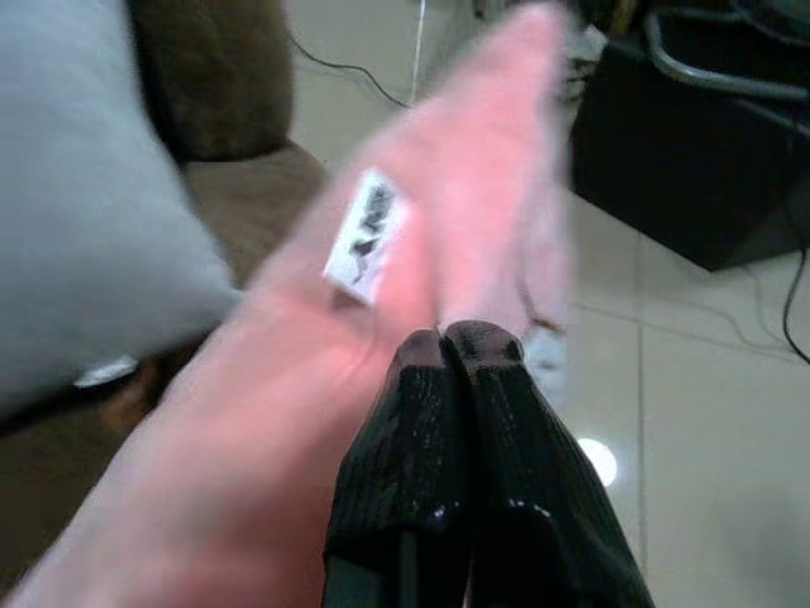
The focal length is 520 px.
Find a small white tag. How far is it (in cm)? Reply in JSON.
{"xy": [377, 209], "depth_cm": 14.0}
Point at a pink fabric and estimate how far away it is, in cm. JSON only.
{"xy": [476, 174], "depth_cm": 14.2}
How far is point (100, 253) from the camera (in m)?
0.281
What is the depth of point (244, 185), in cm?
54.4
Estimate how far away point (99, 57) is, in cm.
35.5
